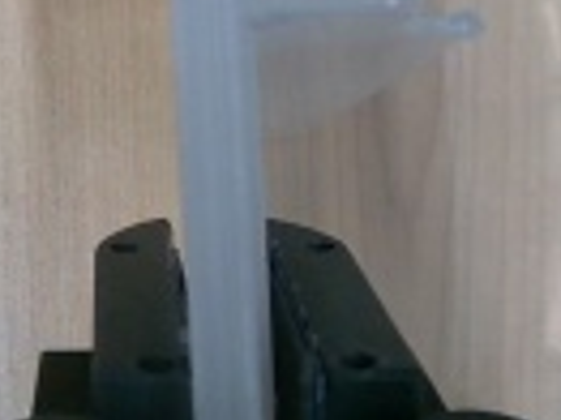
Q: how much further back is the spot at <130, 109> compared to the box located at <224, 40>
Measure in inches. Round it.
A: by 4 inches
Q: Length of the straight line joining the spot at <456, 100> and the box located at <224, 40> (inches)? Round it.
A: The distance is about 4 inches.
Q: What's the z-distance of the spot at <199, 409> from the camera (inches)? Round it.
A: Approximately 3 inches.
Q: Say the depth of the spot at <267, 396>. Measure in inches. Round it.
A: I'd say 3 inches.
